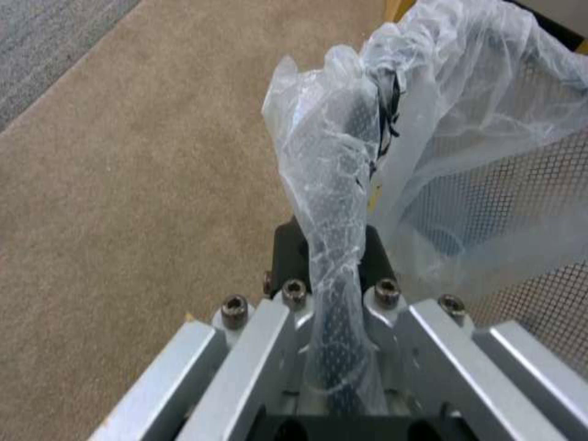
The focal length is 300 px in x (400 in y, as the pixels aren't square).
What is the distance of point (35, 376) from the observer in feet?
1.007

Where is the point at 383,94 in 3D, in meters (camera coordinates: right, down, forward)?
(0.032, -0.035, 0.110)

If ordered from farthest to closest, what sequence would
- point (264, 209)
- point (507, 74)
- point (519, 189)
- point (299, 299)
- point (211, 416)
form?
point (264, 209)
point (519, 189)
point (507, 74)
point (299, 299)
point (211, 416)

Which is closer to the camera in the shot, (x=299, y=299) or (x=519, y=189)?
(x=299, y=299)

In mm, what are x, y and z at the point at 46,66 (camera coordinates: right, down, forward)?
(-424, -198, 496)

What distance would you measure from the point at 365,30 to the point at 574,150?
751mm

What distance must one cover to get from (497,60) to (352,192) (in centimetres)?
9.5

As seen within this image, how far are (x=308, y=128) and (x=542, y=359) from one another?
83 millimetres

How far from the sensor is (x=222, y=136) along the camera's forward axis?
0.518 meters

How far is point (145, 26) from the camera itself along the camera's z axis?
59.9cm

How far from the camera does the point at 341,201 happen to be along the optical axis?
106mm

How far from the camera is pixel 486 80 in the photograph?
14.4 centimetres

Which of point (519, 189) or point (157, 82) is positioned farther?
point (157, 82)

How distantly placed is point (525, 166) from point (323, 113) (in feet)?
0.465

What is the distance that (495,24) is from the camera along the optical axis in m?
0.133

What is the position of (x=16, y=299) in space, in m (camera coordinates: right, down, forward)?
(-0.318, 0.065, 0.333)

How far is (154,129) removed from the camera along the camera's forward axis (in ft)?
1.603

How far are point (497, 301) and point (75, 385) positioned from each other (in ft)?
1.324

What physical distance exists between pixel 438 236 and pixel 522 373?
157mm

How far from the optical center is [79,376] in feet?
1.038

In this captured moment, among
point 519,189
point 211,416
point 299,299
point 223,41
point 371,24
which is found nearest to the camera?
point 211,416

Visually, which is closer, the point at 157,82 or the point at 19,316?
the point at 19,316

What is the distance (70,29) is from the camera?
54.7 centimetres
